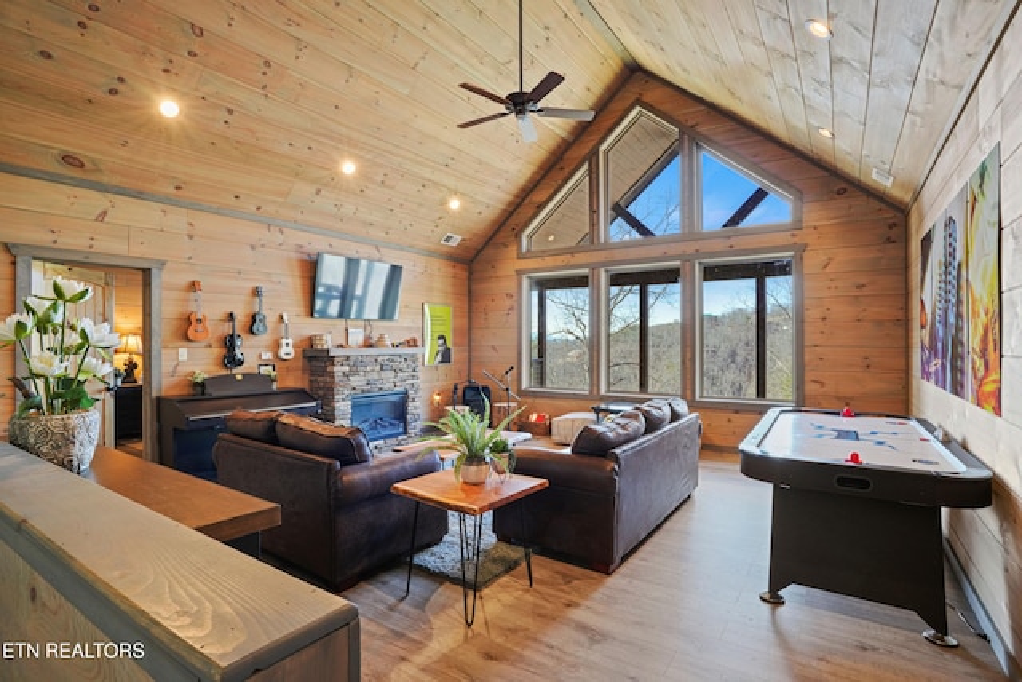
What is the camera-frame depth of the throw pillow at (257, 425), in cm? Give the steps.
Edge pixels: (225, 418), (279, 418)
True size across the view: about 34.4 cm
Size in pixels = 279 - 225 = 54 px
Focal length: about 530 px
Distance from the camera = focal length * true size / size in pixels = 530 * 34.4 / 54 = 337.6 cm
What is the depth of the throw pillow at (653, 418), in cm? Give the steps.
Edge pixels: (644, 420), (670, 408)
True size across the view: about 20.9 cm
Size in pixels = sqrt((670 - 644)^2 + (420 - 408)^2) = 29 px
Distance from the camera = focal length * true size / size in pixels = 530 * 20.9 / 29 = 382.0 cm
